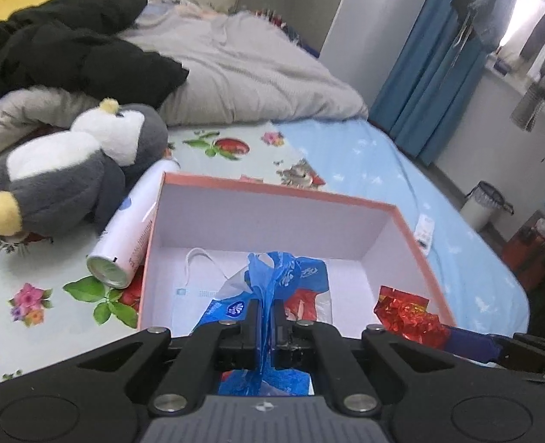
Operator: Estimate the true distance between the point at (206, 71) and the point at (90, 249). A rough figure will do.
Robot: roughly 448 mm
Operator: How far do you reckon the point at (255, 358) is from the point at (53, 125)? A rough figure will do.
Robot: roughly 582 mm
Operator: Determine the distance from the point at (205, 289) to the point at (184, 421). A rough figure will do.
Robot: roughly 343 mm
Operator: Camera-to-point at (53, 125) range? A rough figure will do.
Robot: roughly 466 mm
